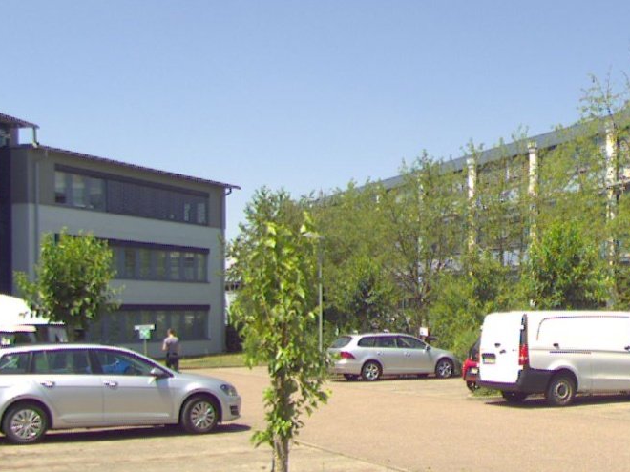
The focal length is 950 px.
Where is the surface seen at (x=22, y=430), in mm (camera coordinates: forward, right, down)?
(14327, -4271, 2786)

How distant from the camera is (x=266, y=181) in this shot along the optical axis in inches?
1879

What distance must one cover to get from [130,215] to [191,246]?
207 inches

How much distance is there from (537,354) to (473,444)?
236 inches

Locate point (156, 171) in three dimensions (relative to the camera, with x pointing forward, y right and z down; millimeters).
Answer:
(52870, -8437, -3283)

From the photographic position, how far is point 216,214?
57498 millimetres

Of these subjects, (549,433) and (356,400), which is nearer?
(549,433)

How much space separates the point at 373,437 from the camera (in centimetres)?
1380

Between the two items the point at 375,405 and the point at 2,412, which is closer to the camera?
the point at 2,412

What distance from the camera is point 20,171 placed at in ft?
148

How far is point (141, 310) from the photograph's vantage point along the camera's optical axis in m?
51.5

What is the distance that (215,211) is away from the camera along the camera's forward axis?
57.5 meters

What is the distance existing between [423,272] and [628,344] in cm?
2742

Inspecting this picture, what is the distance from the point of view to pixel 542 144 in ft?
131

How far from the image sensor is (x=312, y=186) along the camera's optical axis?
51.6 meters

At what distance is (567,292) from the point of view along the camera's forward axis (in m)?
21.2

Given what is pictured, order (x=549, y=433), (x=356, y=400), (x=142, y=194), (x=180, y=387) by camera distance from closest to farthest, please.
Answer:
(x=549, y=433), (x=180, y=387), (x=356, y=400), (x=142, y=194)

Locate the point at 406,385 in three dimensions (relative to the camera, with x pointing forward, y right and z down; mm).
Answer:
(25102, 2479, 3862)

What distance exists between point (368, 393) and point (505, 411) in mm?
6189

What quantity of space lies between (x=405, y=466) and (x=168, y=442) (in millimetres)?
4314

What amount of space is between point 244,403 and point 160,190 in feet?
110

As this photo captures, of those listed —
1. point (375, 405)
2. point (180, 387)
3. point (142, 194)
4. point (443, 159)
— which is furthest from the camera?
point (142, 194)

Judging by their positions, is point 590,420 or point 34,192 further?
point 34,192
